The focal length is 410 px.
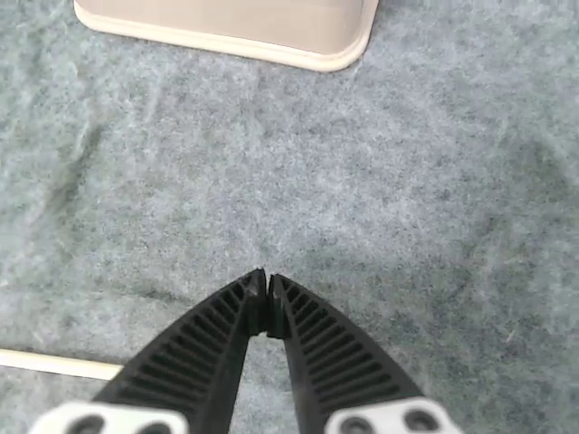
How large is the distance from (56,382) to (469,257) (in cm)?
16.1

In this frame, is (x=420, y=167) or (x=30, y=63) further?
(x=30, y=63)

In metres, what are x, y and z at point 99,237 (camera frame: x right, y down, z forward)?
(-0.081, 0.008, 0.168)

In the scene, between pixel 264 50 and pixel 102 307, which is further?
pixel 264 50

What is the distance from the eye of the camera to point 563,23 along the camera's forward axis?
7.05 inches

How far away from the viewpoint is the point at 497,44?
17.8 cm

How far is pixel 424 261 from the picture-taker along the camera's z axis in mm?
155

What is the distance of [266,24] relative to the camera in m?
0.17

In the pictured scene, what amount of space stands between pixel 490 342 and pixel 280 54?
0.470ft

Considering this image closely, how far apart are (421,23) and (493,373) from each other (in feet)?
0.49

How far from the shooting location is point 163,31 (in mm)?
188

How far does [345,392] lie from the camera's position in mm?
83

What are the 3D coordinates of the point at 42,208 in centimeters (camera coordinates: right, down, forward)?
(-10.8, -0.4, 17.3)

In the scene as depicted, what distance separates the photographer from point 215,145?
6.93 inches

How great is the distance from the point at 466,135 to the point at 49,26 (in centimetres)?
20.5

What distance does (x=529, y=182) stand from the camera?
0.523 ft

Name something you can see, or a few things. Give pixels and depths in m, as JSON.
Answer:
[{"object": "crosswise chopstick", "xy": [54, 364], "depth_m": 0.154}]
